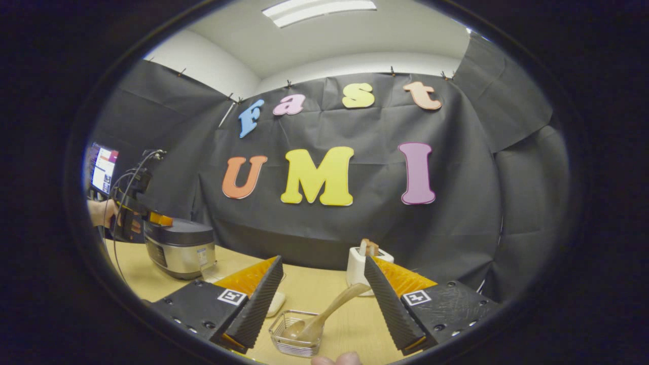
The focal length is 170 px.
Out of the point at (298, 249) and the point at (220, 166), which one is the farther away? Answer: I think the point at (220, 166).
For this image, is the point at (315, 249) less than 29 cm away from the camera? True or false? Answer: false
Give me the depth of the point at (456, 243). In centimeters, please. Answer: Its depth is about 48.6 cm.
